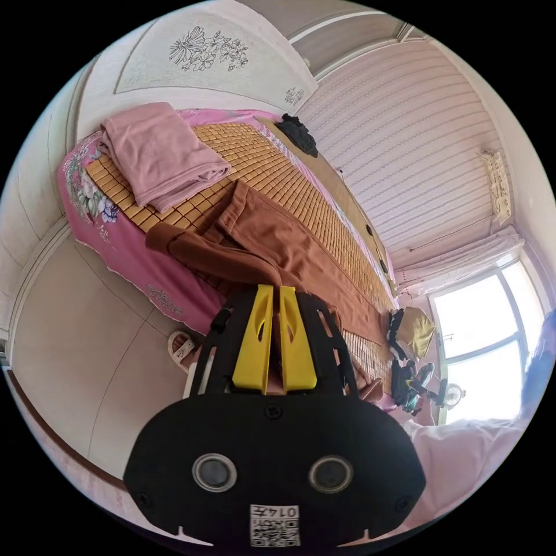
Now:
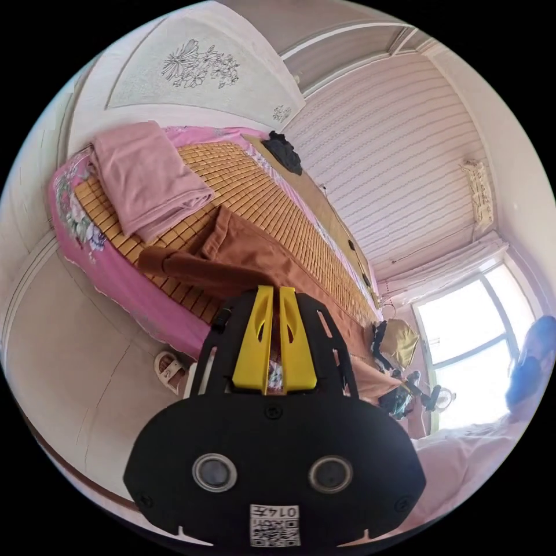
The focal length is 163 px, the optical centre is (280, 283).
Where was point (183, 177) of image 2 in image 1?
[198, 151]
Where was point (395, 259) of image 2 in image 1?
[412, 247]
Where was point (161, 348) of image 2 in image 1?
[175, 328]
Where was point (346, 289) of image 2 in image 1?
[364, 273]
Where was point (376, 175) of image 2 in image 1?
[393, 160]
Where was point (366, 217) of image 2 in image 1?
[384, 202]
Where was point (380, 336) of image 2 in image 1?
[396, 325]
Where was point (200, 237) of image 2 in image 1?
[217, 209]
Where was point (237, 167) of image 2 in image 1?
[252, 146]
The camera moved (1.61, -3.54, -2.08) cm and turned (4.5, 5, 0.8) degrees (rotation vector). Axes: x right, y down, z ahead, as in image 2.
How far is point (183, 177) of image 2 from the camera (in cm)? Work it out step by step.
Same point in image 1: (198, 151)
Lens distortion: too large to triangulate
Depth ≈ 34.4 cm
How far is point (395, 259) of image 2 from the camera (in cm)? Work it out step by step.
Same point in image 1: (412, 247)
Lens distortion: too large to triangulate
Depth ≈ 235.5 cm
